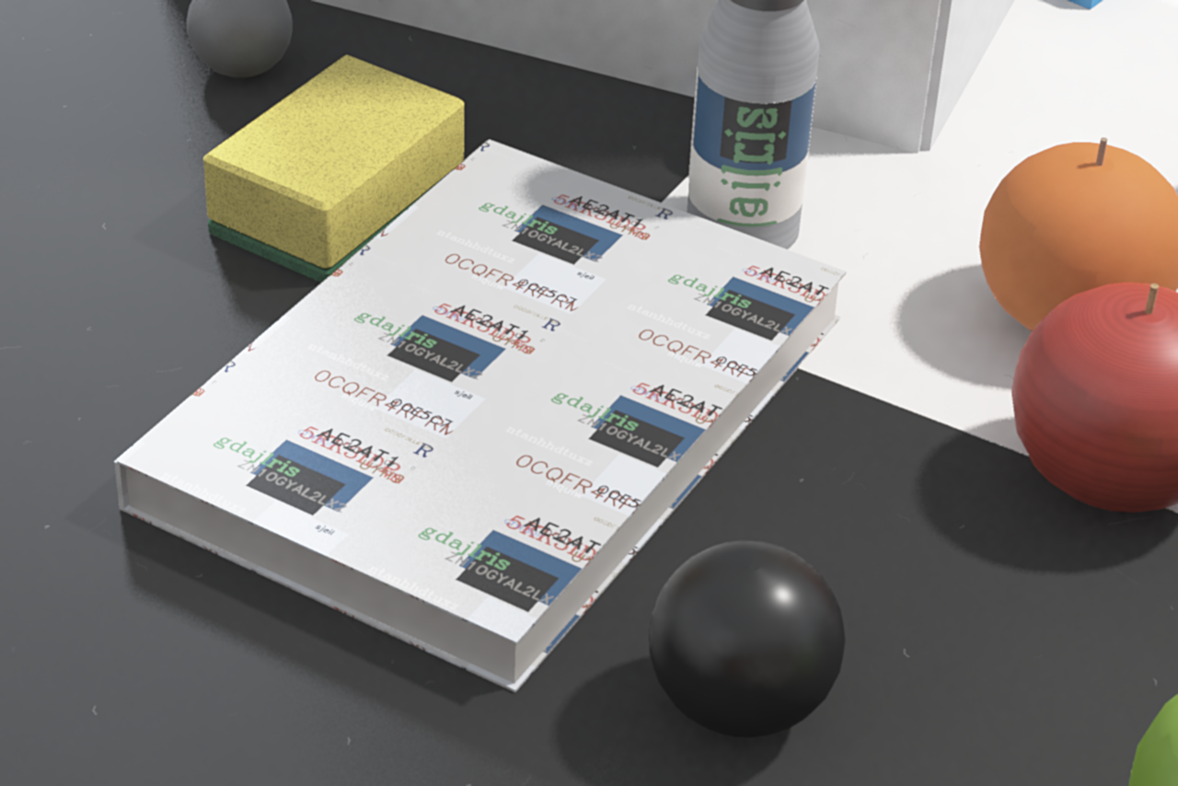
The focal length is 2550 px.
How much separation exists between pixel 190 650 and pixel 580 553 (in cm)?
12.1

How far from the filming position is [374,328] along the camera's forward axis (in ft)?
2.814

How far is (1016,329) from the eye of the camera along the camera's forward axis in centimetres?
90.5

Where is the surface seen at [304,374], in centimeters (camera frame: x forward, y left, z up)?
(83.7, 9.3, 0.6)

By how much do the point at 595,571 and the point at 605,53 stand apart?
30.1 cm

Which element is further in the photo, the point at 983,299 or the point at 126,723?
the point at 983,299

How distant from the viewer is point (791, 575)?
0.723 m

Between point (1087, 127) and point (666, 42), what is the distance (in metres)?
0.169

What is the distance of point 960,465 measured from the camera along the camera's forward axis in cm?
84.7

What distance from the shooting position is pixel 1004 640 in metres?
0.784

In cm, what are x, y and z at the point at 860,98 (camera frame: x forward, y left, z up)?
(98.5, -10.5, 11.4)

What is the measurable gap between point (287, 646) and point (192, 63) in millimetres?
333

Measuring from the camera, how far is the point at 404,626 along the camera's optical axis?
0.773 metres

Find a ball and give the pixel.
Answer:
(746, 639)

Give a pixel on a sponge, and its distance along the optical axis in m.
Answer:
[331,166], 0.907 m

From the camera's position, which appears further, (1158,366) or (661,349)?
(661,349)

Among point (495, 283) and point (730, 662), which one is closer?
point (730, 662)

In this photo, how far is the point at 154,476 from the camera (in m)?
0.795

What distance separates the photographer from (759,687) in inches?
28.10
